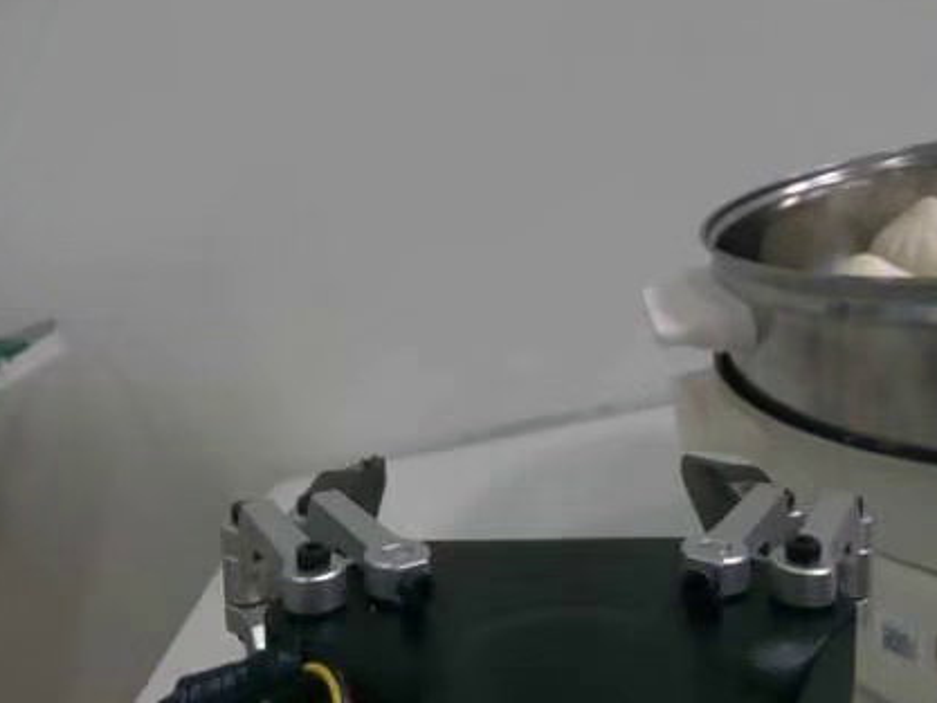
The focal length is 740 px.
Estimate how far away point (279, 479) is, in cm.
74.4
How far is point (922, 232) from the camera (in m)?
0.42
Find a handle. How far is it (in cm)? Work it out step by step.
Location: (702, 320)
Edge pixels: (651, 325), (741, 302)
Span in pixels = √((741 − 651)² + (325 − 302)²) = 93 px
Real span ≈ 4.2 cm
Depth = focal length × real span / span in pixels = 740 × 4.2 / 93 = 33.4 cm
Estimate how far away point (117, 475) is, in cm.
74.9
